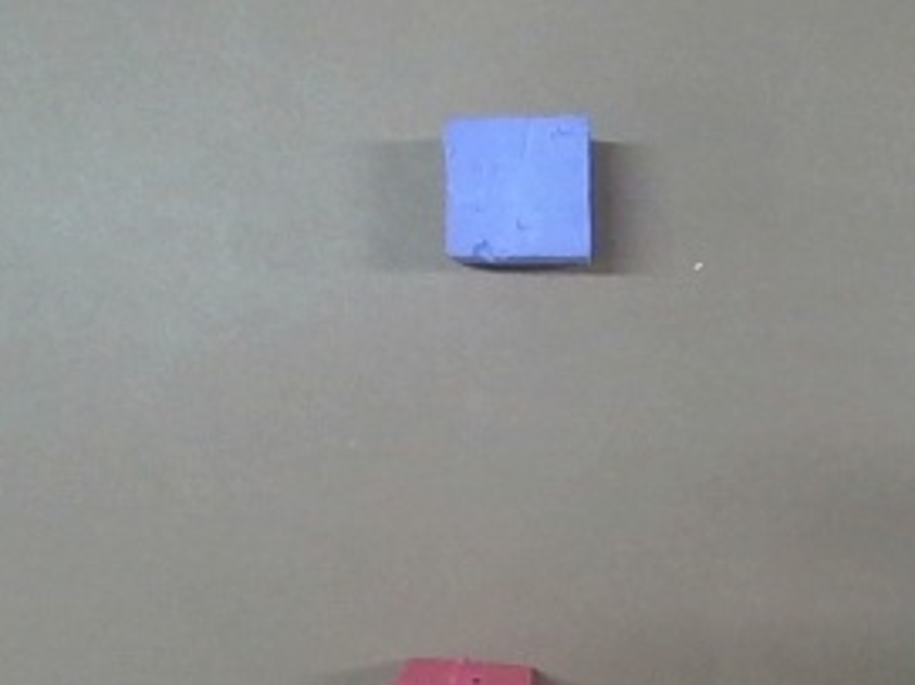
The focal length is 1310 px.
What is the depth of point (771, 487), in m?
0.622
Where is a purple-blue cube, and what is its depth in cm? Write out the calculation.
Position in the image: (514, 167)
Opposite edges: (519, 116), (519, 264)
Size in the image = 264 - 116 = 148 px
Real size ≈ 6.2 cm
Distance from the camera = focal length · real size / size in the image = 1310 · 6.2 / 148 = 54.9 cm
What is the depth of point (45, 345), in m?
0.620
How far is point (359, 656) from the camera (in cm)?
63.1
